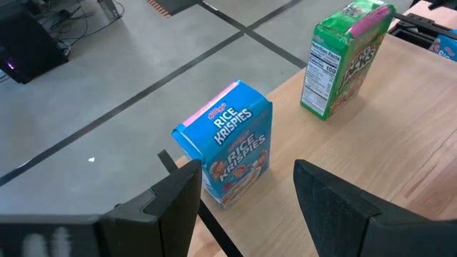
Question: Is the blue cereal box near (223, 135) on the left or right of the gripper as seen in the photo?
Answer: Left.

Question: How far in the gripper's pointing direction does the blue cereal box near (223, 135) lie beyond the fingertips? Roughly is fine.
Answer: 6 cm.

